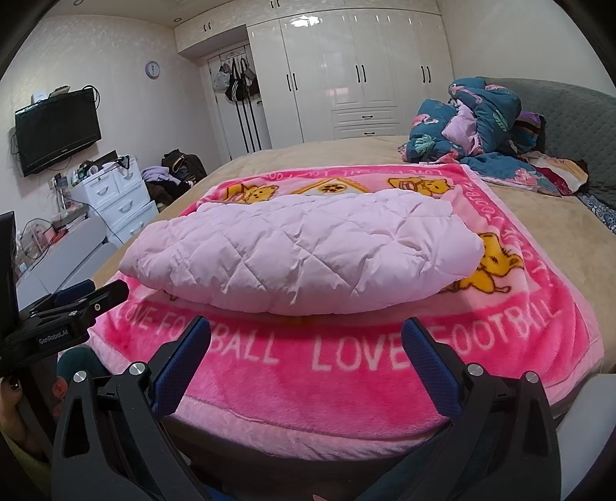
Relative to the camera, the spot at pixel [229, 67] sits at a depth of 2520mm.
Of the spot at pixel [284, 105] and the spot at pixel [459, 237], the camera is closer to the spot at pixel [459, 237].
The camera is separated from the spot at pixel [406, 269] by 244mm.
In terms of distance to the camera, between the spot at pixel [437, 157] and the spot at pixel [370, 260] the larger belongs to the spot at pixel [437, 157].
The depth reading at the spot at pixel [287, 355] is 276mm.
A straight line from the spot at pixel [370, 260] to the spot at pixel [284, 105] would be 2765mm long.
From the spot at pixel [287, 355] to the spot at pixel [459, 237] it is 251mm.
